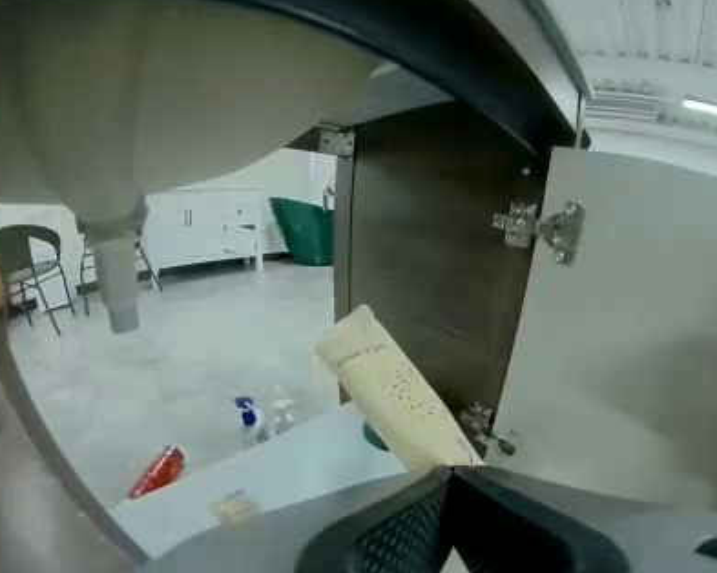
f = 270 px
The range from the camera to point 411,99 is thirty-five centimetres.
As far as I can tell, point 637,117 is two hundred thirty-eight centimetres from the camera.
Between point 659,280 and point 378,135, the object deeper in the scene is point 378,135.
From the lens, point 258,292 is about two hundred ten centimetres away.
Measured point to point, point 378,135 and point 688,254 are forty-eight centimetres apart.
